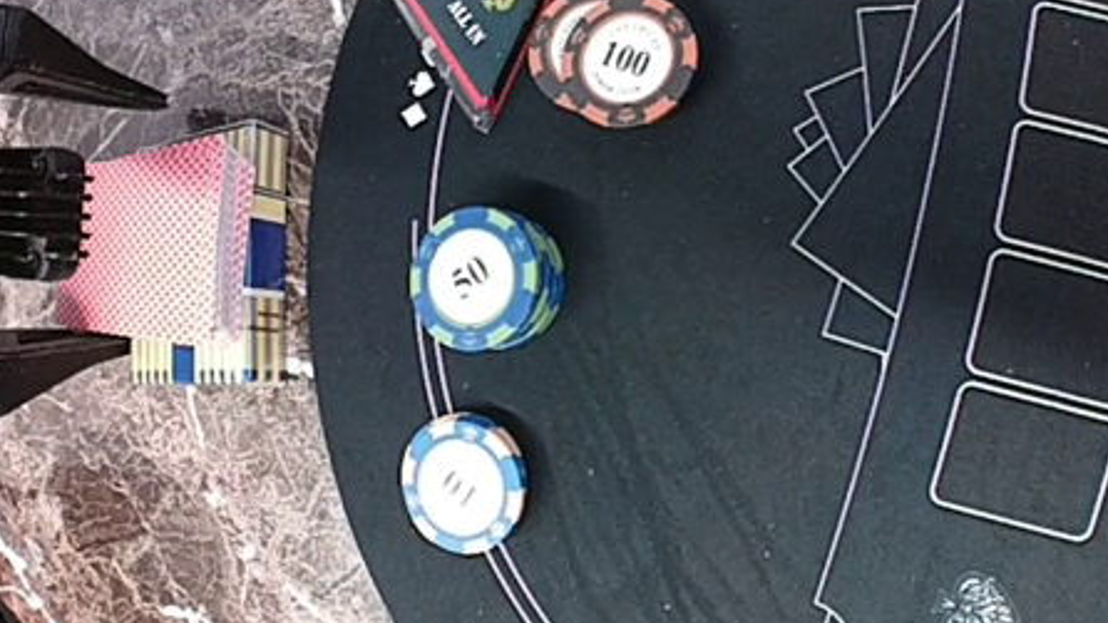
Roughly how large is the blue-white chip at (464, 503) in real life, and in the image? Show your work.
Actual size ≈ 4.1 cm
Endpoints: (464, 415), (464, 554)
Size in pixels = 554 - 415 = 139 px
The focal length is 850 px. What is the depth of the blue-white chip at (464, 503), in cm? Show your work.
Distance = focal length * actual size / size in pixels = 850 * 4.1 / 139 = 25.1 cm
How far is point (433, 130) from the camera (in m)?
0.265
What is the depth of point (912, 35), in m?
0.218
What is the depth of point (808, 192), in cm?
22.4
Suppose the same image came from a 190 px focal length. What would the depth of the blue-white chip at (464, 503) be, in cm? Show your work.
Distance = focal length * actual size / size in pixels = 190 * 4.1 / 139 = 5.6 cm
